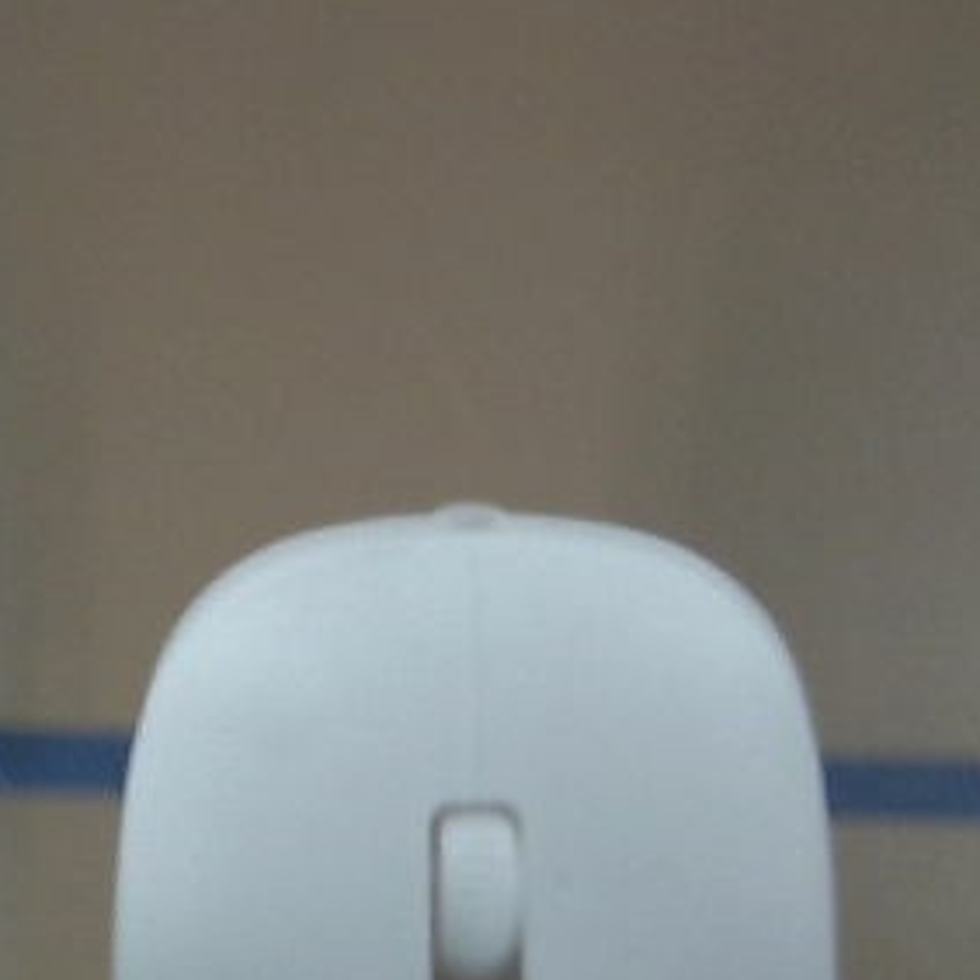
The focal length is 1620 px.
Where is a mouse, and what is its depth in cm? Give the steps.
Pixel: (474, 870)
Edge pixels: (116, 943), (832, 943)
Apparent span = 832 − 116 = 716 px
True span ≈ 5.9 cm
Distance from the camera = focal length × true span / apparent span = 1620 × 5.9 / 716 = 13.3 cm
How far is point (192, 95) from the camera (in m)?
0.22
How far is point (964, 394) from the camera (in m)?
0.24
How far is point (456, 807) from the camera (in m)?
0.13
